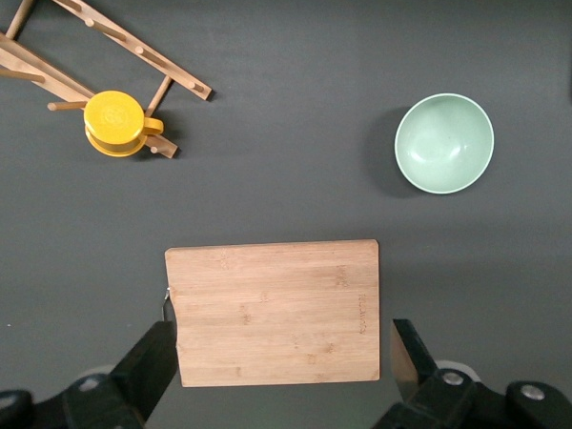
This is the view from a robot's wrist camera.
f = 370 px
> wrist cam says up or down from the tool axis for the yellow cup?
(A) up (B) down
(A)
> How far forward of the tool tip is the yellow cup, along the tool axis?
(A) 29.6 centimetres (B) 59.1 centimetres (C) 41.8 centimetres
(A)
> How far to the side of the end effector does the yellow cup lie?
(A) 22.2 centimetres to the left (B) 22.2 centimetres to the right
(A)
